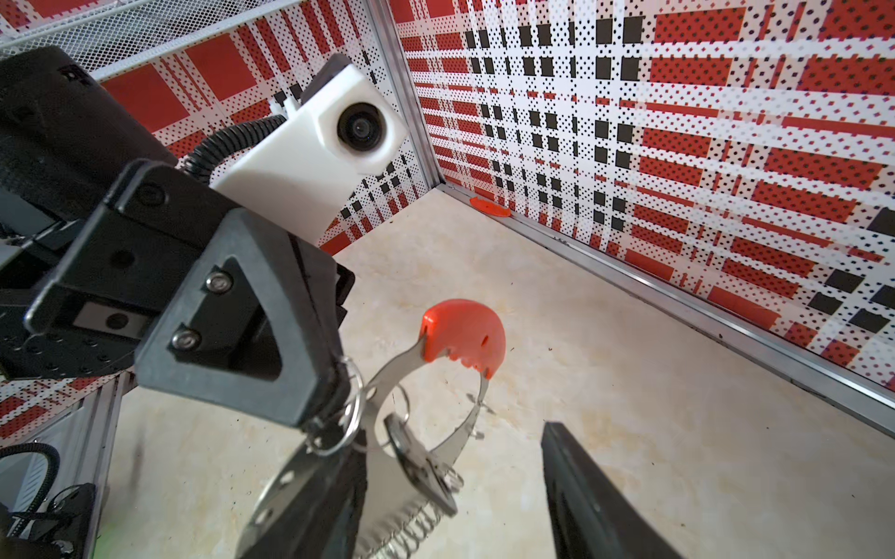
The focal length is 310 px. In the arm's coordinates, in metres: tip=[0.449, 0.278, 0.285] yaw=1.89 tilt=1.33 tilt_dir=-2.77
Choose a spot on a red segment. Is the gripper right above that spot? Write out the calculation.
Red segment: at (713, 24)
Spot straight below the gripper: below the picture
Offset right in the picture: about 0.235 m
Offset up in the picture: about 0.287 m
Picture right, in the arm's axes = (cos(yaw), sin(yaw)) = (cos(1.89), sin(1.89)) = (-0.314, 0.949)
Picture up, in the arm's axes = (-sin(yaw), cos(yaw)) = (-0.949, -0.314)
Move = offset right * picture right + offset up * picture up = 0.235 * (-0.314, 0.949) + 0.287 * (-0.949, -0.314) = (-0.346, 0.133) m
Target = tip + move = (0.449, 0.278) + (-0.346, 0.133) = (0.103, 0.411) m
Distance to move = sqrt((-0.346)^2 + 0.133^2) = 0.371 m
Lined up (within 0.02 m)? 0.371 >= 0.02, so no
